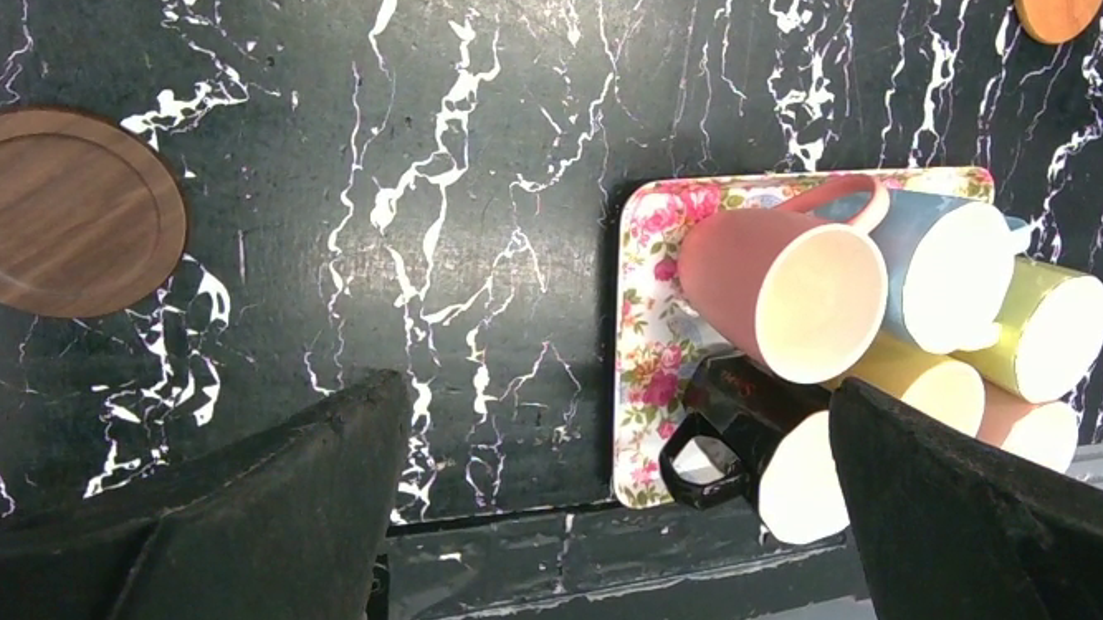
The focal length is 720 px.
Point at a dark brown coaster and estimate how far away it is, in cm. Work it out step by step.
Pixel: (57, 210)
Opposite edges: (65, 109), (65, 318)
Span in pixels = 318 − 109 = 209 px
Actual span ≈ 8.9 cm
Distance from the camera = focal length × actual span ÷ span in pixels = 720 × 8.9 ÷ 209 = 30.7 cm
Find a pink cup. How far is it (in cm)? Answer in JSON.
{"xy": [784, 280], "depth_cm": 34.5}
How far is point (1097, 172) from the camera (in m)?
0.583
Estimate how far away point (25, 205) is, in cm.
29.1
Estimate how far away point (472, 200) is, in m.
0.375
